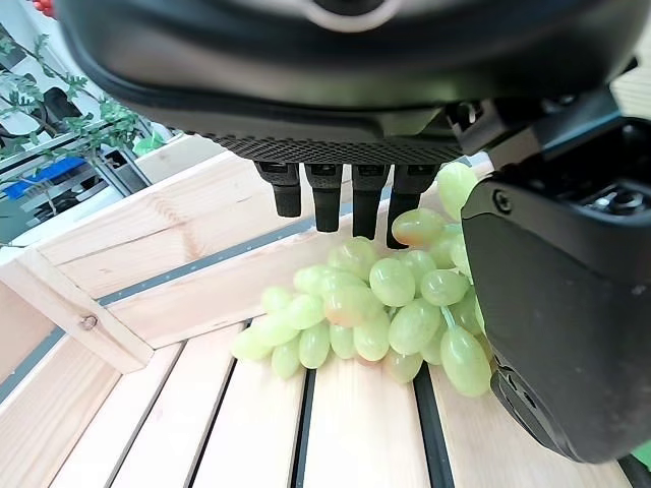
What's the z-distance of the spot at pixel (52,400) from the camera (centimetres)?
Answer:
Approximately 23.7 cm.
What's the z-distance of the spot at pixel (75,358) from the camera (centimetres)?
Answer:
Approximately 26.2 cm.
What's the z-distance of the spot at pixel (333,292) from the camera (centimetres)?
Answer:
Approximately 16.2 cm.
